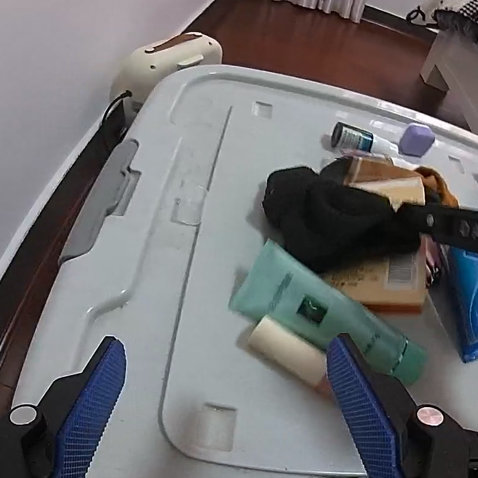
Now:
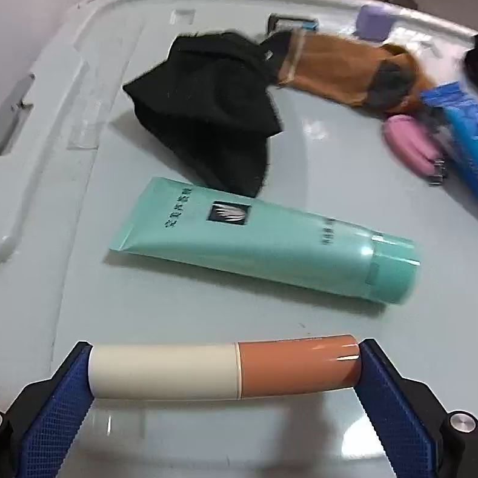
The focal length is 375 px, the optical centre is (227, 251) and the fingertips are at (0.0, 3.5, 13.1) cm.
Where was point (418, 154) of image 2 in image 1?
[425, 259]
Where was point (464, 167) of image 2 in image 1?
[450, 278]
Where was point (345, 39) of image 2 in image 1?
[391, 163]
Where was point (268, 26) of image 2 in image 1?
[333, 133]
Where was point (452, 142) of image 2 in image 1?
[448, 256]
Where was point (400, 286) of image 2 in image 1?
[413, 375]
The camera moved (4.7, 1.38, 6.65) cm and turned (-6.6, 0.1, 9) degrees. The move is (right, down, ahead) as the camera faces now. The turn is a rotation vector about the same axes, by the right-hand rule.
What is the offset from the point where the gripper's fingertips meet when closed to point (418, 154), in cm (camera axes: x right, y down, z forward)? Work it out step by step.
Match in image 1: (425, 259)
Lens distortion: too large to triangulate
Depth by eye ≈ 20.3 cm
Right of the camera ≈ 11.7 cm
Down from the camera ≈ -6.0 cm
From the fingertips = (right, down, depth) − fingertips = (11.7, -6.0, 20.3) − (0.0, 3.5, 13.1) = (11.7, -9.5, 7.2) cm
Would the fingertips close on that exact spot? no
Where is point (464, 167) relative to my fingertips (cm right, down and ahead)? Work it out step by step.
Match in image 1: (450, 278)
Lens distortion: too large to triangulate
Depth by eye ≈ 19.1 cm
Right of the camera ≈ 14.4 cm
Down from the camera ≈ -5.1 cm
From the fingertips = (right, down, depth) − fingertips = (14.4, -5.1, 19.1) − (0.0, 3.5, 13.1) = (14.4, -8.6, 6.0) cm
Would the fingertips close on that exact spot? no
